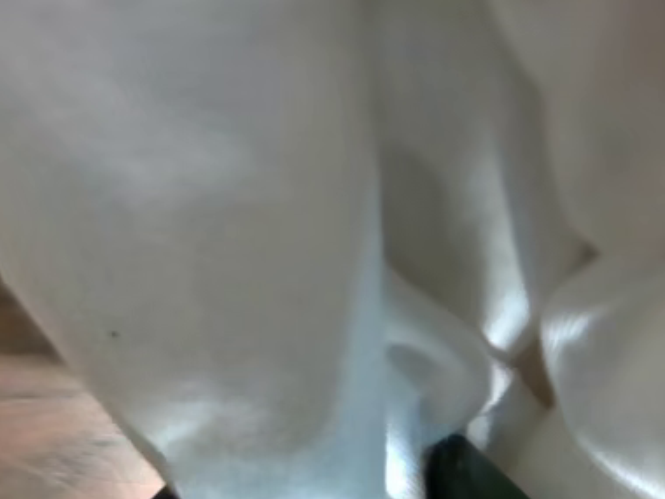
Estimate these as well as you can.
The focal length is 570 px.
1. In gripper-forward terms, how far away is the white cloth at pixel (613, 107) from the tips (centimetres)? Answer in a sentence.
The axial distance from the jaws to the white cloth is 0.9 cm.
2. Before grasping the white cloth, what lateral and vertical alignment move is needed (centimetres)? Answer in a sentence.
In the wrist camera view, aligning the jaws with the white cloth takes a move of 3.9 cm to the right and 5.7 cm up.
